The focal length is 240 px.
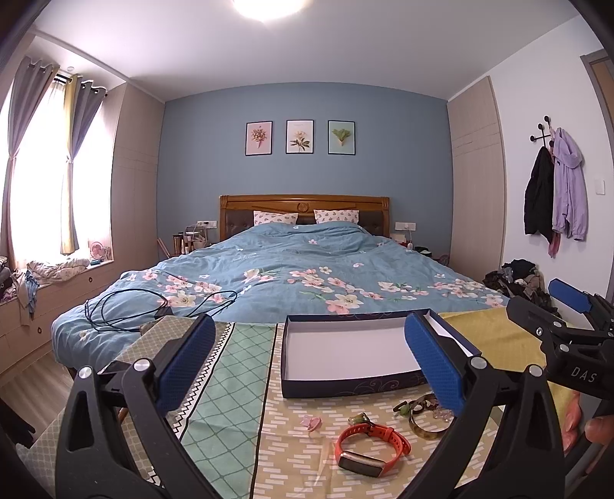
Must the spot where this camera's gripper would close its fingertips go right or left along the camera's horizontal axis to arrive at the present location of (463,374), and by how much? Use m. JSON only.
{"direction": "right", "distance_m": 0.052}

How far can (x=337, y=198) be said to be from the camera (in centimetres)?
239.8

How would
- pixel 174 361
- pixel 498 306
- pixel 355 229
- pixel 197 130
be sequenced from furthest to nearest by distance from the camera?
pixel 197 130 > pixel 355 229 > pixel 498 306 > pixel 174 361

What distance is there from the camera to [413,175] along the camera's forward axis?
2418 millimetres

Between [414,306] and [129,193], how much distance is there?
2718 millimetres

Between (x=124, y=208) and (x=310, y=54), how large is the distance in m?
2.432

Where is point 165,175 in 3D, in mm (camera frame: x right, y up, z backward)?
(-1791, 887, -2451)

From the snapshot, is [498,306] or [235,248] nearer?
[498,306]

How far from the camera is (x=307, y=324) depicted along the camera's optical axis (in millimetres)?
430

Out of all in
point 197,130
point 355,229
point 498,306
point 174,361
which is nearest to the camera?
point 174,361

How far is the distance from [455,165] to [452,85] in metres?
0.997

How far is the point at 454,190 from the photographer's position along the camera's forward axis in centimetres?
237.8

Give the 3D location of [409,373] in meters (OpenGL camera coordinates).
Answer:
(0.128, -0.162, -0.254)

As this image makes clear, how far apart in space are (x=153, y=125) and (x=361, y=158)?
8.412 feet

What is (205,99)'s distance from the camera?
2.303 m

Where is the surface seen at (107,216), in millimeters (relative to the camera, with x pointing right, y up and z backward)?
(-1990, 301, -1671)

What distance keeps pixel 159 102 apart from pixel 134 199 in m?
1.340

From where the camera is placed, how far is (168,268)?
1.058m

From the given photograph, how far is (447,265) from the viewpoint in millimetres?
2536

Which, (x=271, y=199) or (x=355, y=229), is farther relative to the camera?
(x=271, y=199)

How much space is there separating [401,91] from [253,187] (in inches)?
84.30

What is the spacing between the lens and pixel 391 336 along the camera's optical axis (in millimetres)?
403

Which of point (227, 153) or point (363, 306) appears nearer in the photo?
point (363, 306)

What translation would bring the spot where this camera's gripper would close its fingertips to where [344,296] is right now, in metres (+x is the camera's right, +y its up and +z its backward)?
(0.115, -0.127, -0.633)

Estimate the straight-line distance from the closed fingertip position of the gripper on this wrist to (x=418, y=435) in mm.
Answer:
212

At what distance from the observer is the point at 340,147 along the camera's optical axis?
2387 millimetres

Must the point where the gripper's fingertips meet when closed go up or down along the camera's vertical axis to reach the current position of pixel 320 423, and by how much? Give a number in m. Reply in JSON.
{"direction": "down", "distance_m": 0.162}
